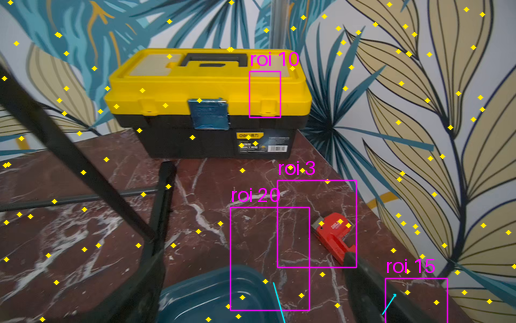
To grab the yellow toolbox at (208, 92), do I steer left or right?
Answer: Left
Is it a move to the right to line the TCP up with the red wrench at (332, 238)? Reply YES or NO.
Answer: YES
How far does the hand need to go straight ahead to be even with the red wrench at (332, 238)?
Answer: Around 15 cm
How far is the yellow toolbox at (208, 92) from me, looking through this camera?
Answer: Around 31 cm
